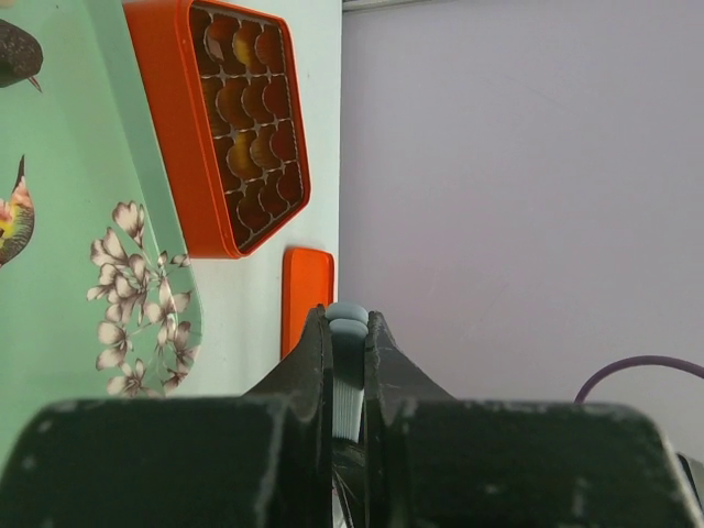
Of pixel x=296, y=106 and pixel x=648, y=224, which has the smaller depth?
Pixel x=296, y=106.
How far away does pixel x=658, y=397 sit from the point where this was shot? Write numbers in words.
Seventy-four centimetres.
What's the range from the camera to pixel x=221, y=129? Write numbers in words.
Thirty-three centimetres.
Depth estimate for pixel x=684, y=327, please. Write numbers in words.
Seventy-three centimetres.
